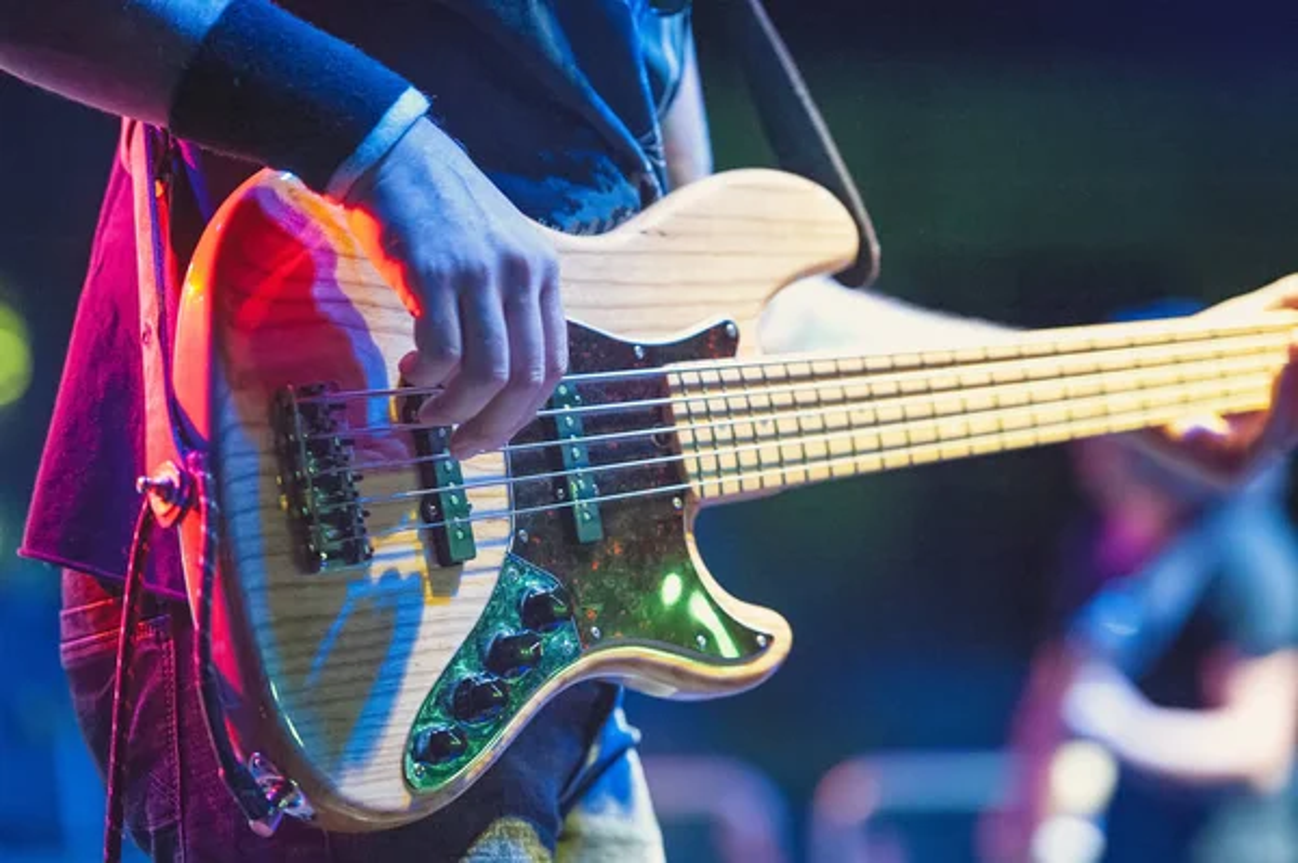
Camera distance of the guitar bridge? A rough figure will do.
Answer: 113 centimetres
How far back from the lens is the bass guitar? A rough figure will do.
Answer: 126 centimetres
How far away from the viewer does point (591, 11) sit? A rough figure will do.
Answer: 140 centimetres
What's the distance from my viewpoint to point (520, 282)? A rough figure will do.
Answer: 108 centimetres
